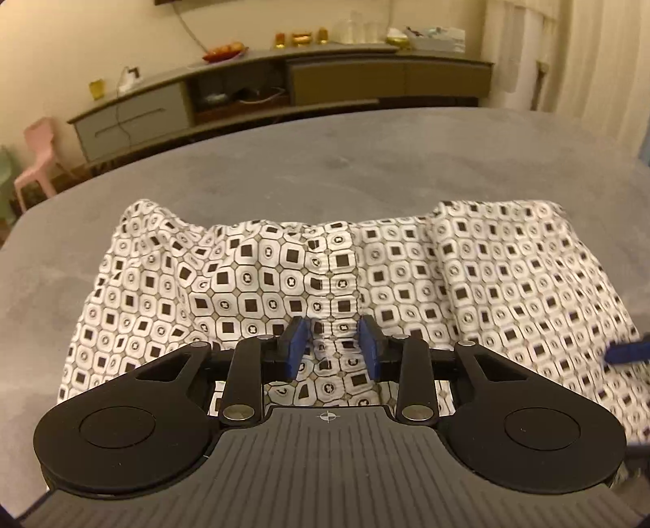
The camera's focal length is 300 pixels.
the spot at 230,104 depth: 1361 millimetres.
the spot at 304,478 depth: 47 millimetres.
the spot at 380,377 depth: 96 millimetres.
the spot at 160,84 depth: 1103 millimetres.
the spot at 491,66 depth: 1417 millimetres.
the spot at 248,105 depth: 1364 millimetres.
